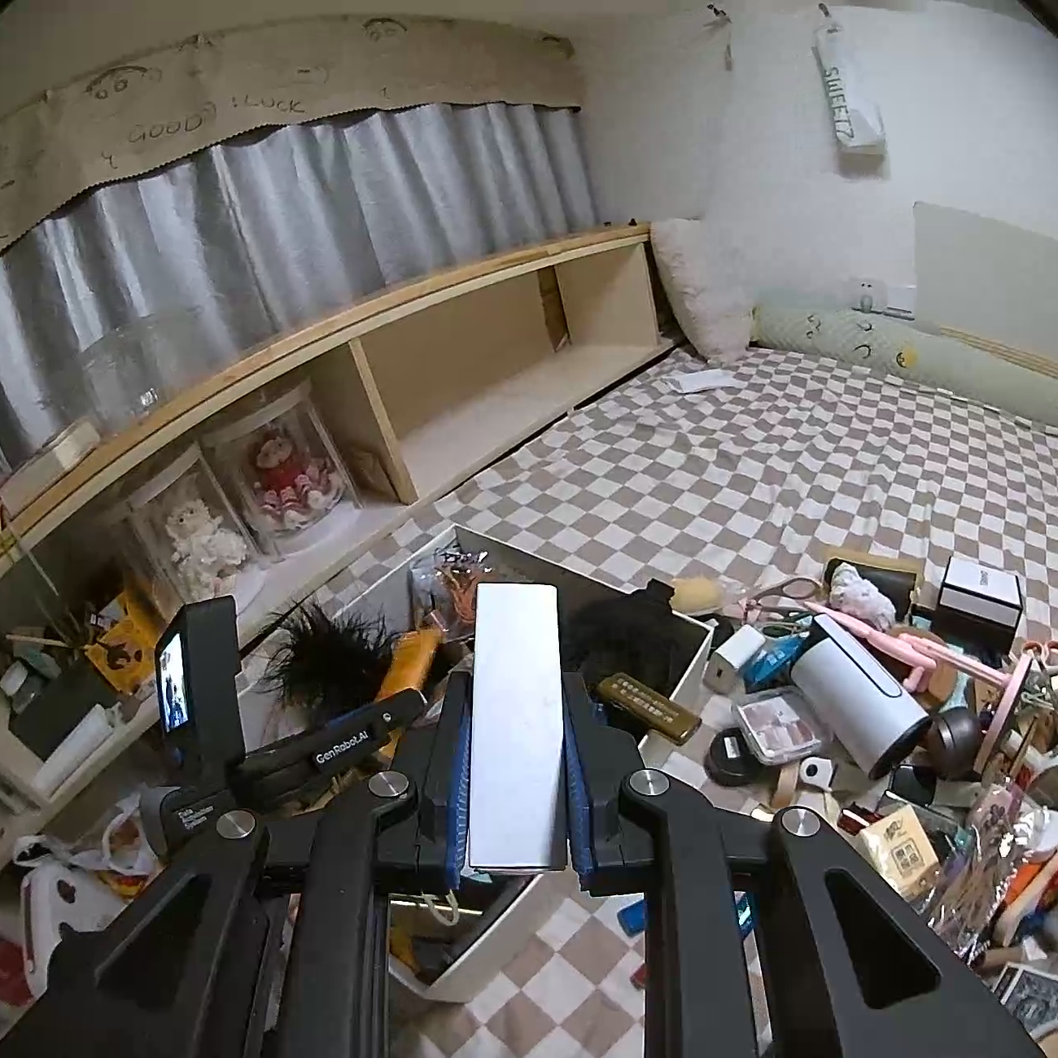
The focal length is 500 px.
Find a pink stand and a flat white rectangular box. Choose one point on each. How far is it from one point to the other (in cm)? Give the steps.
Pink stand: at (913, 656), depth ≈ 29.8 cm
Flat white rectangular box: at (518, 717), depth ≈ 9.9 cm
Difference across the image ≈ 31.5 cm
Depth difference = 29.8 − 9.9 = 19.9 cm
Distance = √(difference across the image² + depth difference²) = √(31.5² + 19.9²) = 37.3 cm
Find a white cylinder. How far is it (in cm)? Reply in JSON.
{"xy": [861, 699], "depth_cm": 29.6}
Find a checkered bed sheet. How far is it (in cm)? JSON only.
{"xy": [795, 487], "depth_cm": 61.2}
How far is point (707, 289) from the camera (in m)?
0.885
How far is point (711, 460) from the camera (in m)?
0.694
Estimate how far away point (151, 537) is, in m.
0.491
